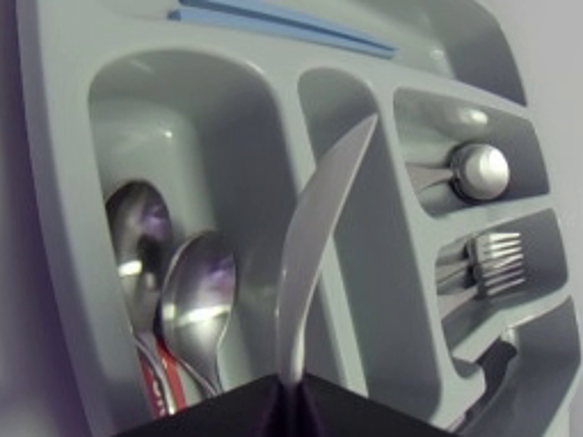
Prompt: Before I go further, how long is the spoon at 197,298 (cm)? Digits only.
Response: 3.8

Prompt: Depth of the spoon at 197,298 from the viewer (cm)? Digits only.
Response: 14.3

